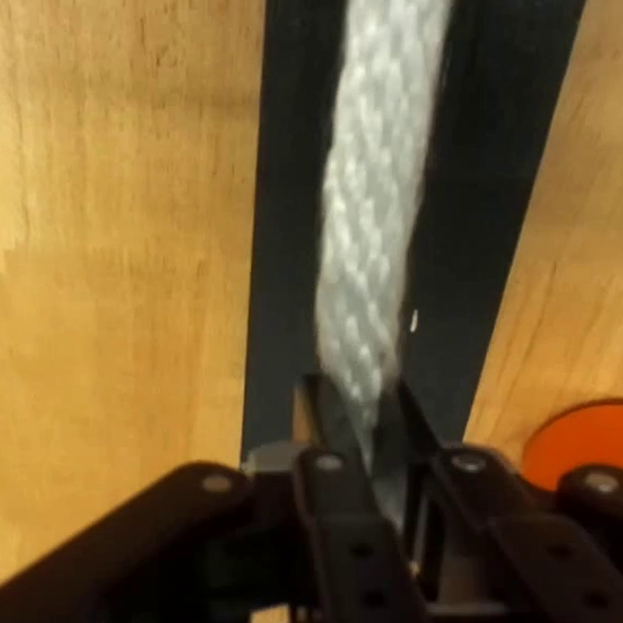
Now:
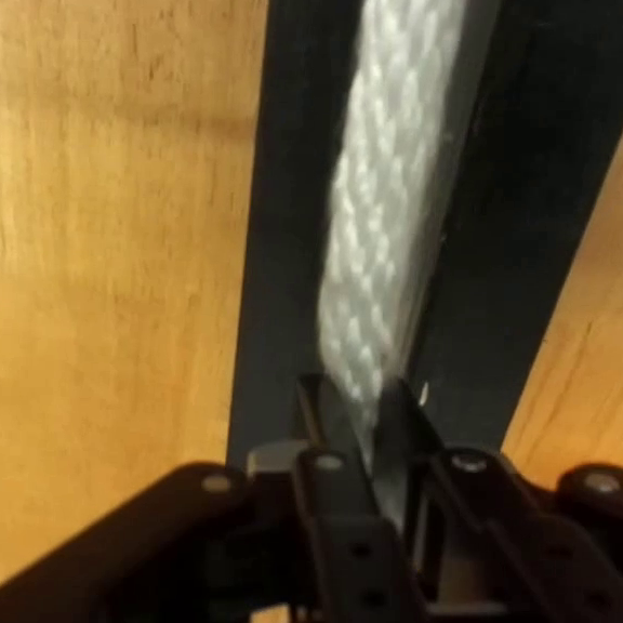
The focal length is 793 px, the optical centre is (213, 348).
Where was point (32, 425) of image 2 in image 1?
[57, 397]
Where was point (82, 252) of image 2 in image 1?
[100, 229]
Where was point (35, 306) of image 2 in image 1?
[57, 283]
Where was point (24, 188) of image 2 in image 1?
[46, 173]
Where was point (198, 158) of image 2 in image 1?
[201, 135]
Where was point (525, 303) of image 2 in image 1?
[494, 230]
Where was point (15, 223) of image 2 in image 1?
[38, 206]
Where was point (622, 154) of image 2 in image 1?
[570, 108]
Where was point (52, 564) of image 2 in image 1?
on the gripper
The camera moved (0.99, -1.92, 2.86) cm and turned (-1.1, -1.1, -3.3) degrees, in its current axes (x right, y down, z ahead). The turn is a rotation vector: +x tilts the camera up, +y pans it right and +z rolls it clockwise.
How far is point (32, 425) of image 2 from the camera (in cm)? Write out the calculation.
Same point in image 1: (57, 397)
Lens distortion: small
With the camera's turn undone = (57, 397) rotated by (1.1, 1.1, 3.3) degrees = (71, 373)
Shift in y = 373 - 425 = -52 px
Pixels from centre = 373 - 348 = 25 px
Depth = (focal length × move down - pixels from centre × move ahead) / shift = (793 × (-1.92) - 25 × 2.86) / (-52) = (-1522.56 - 71.5) / (-52) = -1594.06 / (-52) = 30.7 cm
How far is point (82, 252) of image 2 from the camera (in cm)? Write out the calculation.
Same point in image 1: (100, 229)
Lens distortion: small
With the camera's turn undone = (100, 229) rotated by (1.1, 1.1, 3.3) degrees = (123, 208)
Shift in y = 208 - 252 = -44 px
Pixels from centre = 208 - 348 = -140 px
Depth = (focal length × move down - pixels from centre × move ahead) / shift = (793 × (-1.92) - (-140) × 2.86) / (-44) = (-1522.56 - (-400.4)) / (-44) = -1122.16 / (-44) = 25.5 cm
